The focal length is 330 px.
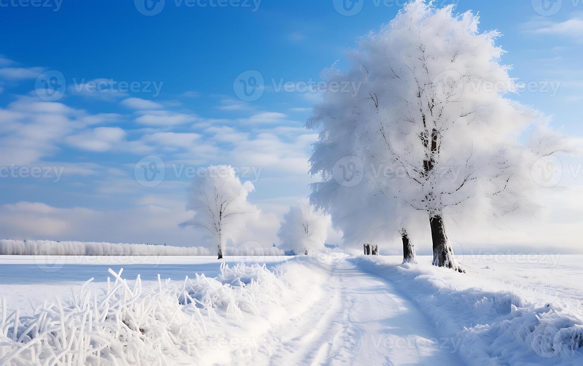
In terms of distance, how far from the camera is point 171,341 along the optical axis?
322 cm

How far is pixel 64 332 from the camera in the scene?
100 inches

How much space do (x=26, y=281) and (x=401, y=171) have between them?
43.6 ft

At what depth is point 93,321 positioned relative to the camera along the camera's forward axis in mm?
2820

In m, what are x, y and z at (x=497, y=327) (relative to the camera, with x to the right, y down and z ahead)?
(2.76, 1.94, 4.46)

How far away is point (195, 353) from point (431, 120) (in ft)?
47.3

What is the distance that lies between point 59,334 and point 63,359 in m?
0.29

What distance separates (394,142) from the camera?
47.3 ft

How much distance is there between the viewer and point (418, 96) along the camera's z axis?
1505cm

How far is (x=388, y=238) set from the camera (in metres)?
17.9

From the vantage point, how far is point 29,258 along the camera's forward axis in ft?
69.5

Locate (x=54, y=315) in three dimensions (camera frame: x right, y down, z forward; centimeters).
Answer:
(-199, 111, 279)

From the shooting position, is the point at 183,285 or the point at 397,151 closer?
the point at 183,285

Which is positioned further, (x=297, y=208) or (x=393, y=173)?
(x=297, y=208)

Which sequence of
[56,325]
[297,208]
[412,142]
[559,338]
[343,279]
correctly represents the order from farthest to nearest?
[297,208]
[412,142]
[343,279]
[559,338]
[56,325]

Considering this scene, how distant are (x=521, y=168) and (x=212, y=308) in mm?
14024

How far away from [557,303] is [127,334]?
195 inches

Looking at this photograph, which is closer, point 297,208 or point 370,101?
point 370,101

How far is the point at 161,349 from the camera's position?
3111mm

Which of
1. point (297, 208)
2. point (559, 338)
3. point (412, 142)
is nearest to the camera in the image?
point (559, 338)

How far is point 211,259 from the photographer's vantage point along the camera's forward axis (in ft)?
98.2

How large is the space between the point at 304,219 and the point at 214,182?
72.5 feet

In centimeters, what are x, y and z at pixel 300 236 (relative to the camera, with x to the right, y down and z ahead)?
(143, 861, 5306)
